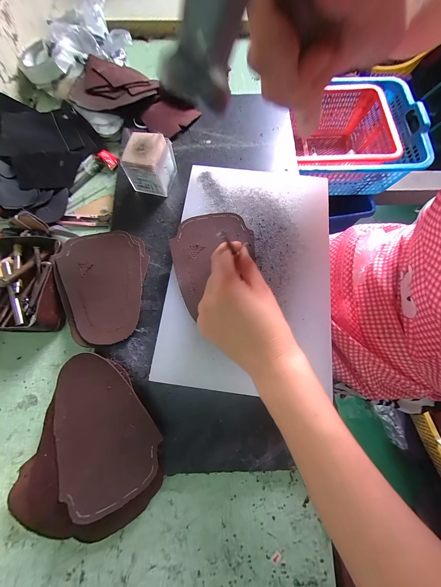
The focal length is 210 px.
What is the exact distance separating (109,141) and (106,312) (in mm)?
325

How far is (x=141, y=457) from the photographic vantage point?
0.215m

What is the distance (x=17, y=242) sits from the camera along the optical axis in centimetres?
29.4

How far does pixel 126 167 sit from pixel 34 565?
471 millimetres

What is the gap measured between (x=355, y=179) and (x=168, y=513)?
814mm

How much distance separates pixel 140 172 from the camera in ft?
0.940

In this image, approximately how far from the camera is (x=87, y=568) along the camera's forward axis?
22.3 centimetres

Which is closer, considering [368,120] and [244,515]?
[244,515]

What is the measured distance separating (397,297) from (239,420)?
274 mm

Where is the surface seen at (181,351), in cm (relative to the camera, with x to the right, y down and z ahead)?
(-4.3, 6.5, 23.2)

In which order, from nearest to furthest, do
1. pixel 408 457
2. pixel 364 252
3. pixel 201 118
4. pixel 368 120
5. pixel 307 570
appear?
pixel 307 570 < pixel 364 252 < pixel 201 118 < pixel 368 120 < pixel 408 457

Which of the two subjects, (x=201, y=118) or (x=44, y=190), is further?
(x=201, y=118)

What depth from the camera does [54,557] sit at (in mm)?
226

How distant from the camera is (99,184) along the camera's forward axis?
358mm

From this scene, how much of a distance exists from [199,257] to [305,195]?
0.577 ft

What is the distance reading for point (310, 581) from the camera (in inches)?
8.65

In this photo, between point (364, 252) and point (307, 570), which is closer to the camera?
point (307, 570)

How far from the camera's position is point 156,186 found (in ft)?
1.009

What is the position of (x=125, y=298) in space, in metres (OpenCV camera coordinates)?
(-0.127, 0.007, 0.277)

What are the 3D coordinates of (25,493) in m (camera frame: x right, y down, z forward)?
(-0.209, 0.214, 0.222)

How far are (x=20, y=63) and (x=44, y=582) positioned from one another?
762mm

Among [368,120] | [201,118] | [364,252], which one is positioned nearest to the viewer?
[364,252]

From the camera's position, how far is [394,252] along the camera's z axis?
310mm
